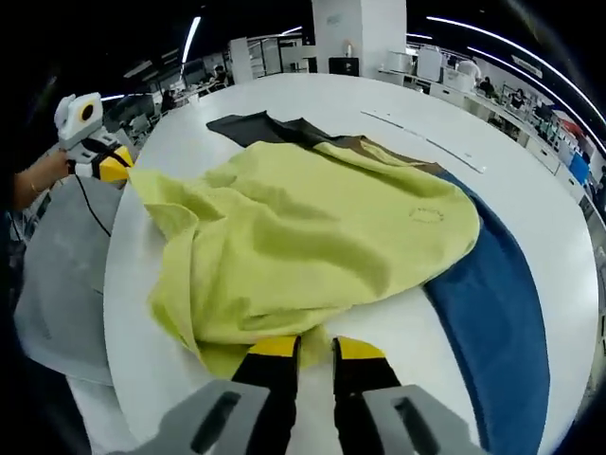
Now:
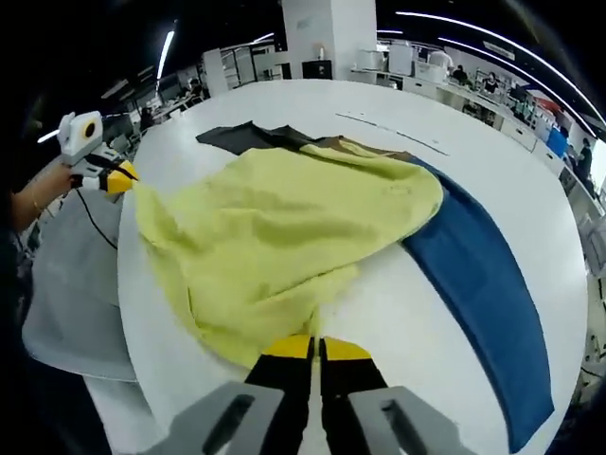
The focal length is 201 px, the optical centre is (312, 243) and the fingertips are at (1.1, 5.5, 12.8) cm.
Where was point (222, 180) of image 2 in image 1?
[225, 172]
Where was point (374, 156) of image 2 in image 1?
[400, 165]
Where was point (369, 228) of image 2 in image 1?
[389, 258]
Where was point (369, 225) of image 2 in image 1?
[389, 253]
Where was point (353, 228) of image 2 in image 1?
[369, 253]
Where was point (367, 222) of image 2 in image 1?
[387, 248]
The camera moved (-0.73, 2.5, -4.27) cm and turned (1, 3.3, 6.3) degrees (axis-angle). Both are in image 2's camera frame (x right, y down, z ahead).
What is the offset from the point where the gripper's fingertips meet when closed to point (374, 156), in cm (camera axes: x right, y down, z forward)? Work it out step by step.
Match in image 1: (400, 165)
Lens distortion: too large to triangulate
Depth: about 26.8 cm
Right of the camera: about 9.2 cm
Down from the camera: about -12.9 cm
From the fingertips = (right, down, depth) - fingertips = (9.2, -12.9, 26.8) - (1.1, 5.5, 12.8) = (8.1, -18.4, 14.0) cm
Is that point where the fingertips would close? no
